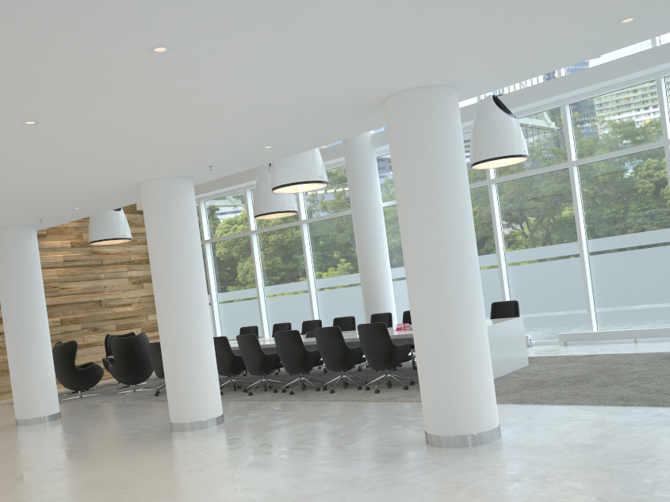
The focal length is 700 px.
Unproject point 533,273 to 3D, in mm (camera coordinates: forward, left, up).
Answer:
(13117, -3690, -425)

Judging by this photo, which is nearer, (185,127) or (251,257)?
(185,127)

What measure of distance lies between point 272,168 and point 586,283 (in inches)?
231

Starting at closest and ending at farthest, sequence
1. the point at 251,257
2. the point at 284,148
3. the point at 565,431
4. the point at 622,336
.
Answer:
the point at 565,431 < the point at 284,148 < the point at 622,336 < the point at 251,257

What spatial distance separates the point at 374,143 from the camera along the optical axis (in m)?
14.6

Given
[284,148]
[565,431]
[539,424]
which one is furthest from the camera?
[284,148]

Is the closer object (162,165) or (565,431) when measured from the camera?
(565,431)

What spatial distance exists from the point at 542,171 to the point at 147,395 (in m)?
8.21

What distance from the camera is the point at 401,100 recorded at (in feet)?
20.2

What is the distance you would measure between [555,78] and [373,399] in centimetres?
664

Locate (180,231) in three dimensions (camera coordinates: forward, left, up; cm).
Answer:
(859, 188, 23)

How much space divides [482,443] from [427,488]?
1.23 meters

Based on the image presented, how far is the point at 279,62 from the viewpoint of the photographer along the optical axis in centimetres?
501

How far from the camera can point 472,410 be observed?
594 centimetres

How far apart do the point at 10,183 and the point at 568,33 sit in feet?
19.5

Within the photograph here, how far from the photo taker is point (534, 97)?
489 inches

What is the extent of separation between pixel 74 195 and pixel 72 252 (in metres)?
8.86

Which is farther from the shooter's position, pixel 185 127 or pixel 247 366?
pixel 247 366

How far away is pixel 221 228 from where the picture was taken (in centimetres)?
1801

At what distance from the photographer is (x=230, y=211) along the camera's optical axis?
58.5 feet

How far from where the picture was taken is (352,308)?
15.8 metres

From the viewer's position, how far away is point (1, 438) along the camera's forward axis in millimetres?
9736

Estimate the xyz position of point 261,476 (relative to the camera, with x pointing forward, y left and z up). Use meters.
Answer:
(5.78, 0.62, -1.89)
